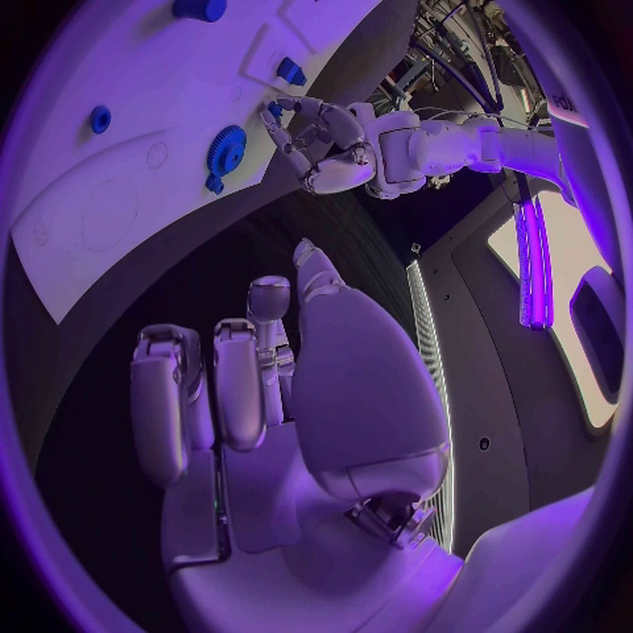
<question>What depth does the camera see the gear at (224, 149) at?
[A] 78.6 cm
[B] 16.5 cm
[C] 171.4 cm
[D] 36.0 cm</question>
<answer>[B] 16.5 cm</answer>
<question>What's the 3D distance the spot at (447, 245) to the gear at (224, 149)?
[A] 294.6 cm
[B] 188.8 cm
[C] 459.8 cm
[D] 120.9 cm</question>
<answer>[A] 294.6 cm</answer>
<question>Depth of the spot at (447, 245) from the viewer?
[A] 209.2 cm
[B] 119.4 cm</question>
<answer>[A] 209.2 cm</answer>
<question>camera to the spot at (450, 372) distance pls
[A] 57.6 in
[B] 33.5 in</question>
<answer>[A] 57.6 in</answer>
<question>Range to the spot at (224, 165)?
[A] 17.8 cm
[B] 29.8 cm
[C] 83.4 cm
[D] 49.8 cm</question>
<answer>[A] 17.8 cm</answer>
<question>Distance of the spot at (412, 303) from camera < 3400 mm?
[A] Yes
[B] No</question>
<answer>[A] Yes</answer>
